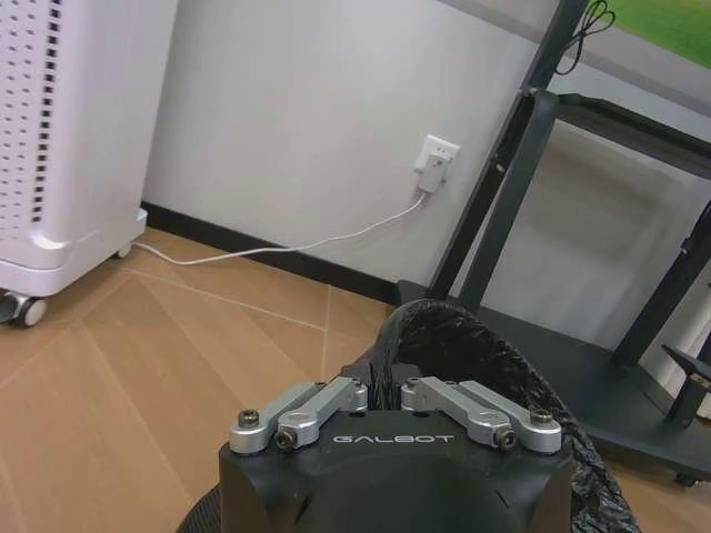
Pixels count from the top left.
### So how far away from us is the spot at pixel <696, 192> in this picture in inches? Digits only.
42.5

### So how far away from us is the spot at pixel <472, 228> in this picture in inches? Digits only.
38.1

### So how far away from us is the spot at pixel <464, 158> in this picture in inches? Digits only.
40.6

